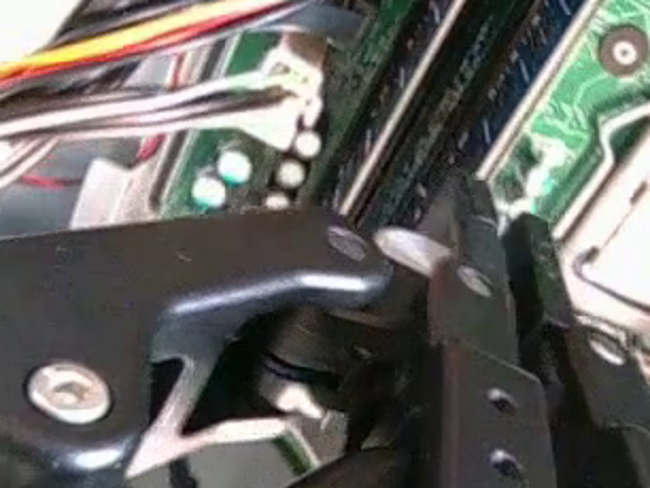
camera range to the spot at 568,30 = 16.1 cm.
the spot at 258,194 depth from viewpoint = 21.2 cm.
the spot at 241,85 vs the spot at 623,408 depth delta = 6.0 cm.
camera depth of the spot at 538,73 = 16.7 cm.
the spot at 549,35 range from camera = 16.8 cm.
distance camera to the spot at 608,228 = 21.0 cm.
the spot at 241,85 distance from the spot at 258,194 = 4.7 cm.
